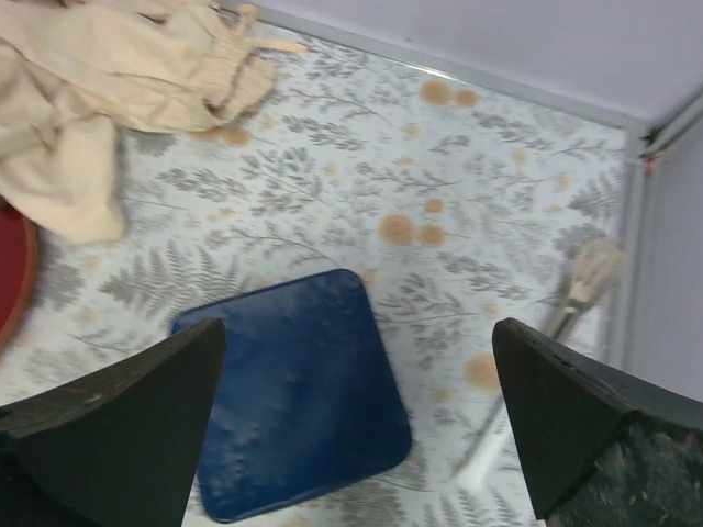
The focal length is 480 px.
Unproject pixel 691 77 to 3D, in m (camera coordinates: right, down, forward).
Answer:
(0.398, -0.218, 0.545)

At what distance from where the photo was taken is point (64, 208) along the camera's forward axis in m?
0.49

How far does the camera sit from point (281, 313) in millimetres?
432

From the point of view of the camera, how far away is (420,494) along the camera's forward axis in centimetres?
44.6

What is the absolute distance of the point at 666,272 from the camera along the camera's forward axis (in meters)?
0.53

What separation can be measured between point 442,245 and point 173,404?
1.485 ft

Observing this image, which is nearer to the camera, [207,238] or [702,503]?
[702,503]

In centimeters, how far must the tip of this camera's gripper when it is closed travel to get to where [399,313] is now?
36.2

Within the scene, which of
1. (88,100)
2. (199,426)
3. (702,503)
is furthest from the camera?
(88,100)

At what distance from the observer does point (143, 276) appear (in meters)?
0.51

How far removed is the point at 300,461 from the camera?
39.1cm

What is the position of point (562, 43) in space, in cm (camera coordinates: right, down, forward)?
(25.0, -26.0, 55.4)

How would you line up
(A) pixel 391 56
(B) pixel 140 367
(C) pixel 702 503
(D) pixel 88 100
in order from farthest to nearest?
(A) pixel 391 56, (D) pixel 88 100, (B) pixel 140 367, (C) pixel 702 503

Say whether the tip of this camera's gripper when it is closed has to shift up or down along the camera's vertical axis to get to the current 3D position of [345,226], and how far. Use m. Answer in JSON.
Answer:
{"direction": "up", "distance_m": 0.061}

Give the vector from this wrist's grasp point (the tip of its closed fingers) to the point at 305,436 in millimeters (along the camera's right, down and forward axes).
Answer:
(-41, 126, 249)

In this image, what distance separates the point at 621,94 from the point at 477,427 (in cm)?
45.5

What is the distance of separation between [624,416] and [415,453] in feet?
1.37

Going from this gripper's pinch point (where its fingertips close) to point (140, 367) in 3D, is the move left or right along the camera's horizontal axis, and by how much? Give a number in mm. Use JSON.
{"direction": "left", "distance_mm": 47}

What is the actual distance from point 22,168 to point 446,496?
1.774ft

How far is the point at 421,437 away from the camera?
1.522 ft

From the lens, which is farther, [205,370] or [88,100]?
[88,100]

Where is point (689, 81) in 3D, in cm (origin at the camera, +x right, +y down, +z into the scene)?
(40.0, -21.5, 55.1)

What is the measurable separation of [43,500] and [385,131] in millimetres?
561

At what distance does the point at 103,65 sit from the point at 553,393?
0.60 m

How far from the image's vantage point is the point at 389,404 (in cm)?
40.9

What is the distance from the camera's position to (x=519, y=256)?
535 mm

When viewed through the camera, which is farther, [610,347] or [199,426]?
[610,347]
